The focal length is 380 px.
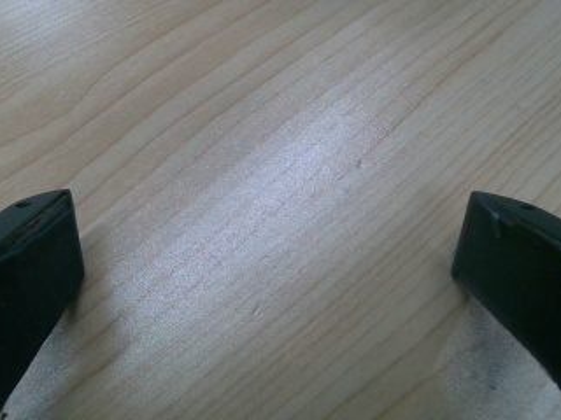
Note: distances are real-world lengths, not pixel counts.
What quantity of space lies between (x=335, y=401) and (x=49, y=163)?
9.8 cm

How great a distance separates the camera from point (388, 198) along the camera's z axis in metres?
0.110

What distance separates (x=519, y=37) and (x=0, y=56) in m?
0.175

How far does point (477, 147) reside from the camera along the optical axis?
0.120 metres

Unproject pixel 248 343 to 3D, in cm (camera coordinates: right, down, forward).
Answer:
(-0.8, 3.2, 9.1)

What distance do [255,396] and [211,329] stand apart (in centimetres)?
1.8

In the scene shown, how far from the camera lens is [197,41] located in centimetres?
12.5

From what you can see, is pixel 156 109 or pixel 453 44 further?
pixel 453 44

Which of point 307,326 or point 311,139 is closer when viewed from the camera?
point 307,326

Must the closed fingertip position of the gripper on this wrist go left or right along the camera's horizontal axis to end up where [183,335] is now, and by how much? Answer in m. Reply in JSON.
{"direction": "left", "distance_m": 0.022}

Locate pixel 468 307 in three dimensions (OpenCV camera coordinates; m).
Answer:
(0.047, 0.025, 0.101)

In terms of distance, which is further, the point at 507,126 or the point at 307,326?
the point at 507,126

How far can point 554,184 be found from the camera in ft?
0.385

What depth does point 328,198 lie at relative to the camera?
10.8 cm

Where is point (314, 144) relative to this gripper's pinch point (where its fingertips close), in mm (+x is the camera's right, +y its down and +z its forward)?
(11, -21, 2)

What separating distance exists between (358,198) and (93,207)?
0.239 ft

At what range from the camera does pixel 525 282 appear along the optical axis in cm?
7.4

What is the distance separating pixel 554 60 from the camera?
137mm

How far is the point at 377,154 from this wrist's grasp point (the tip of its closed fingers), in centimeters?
3.5

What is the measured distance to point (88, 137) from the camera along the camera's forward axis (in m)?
0.107

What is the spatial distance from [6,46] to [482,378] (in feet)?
0.552

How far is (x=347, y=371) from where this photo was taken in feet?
0.299

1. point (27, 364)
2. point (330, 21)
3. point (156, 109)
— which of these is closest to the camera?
point (27, 364)

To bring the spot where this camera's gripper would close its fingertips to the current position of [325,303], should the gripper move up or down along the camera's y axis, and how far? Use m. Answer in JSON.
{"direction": "down", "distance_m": 0.021}

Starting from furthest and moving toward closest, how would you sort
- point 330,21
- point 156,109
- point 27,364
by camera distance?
point 330,21
point 156,109
point 27,364

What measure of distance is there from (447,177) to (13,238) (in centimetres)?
10.9

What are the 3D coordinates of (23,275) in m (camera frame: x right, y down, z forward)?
(-0.044, 0.011, 0.061)
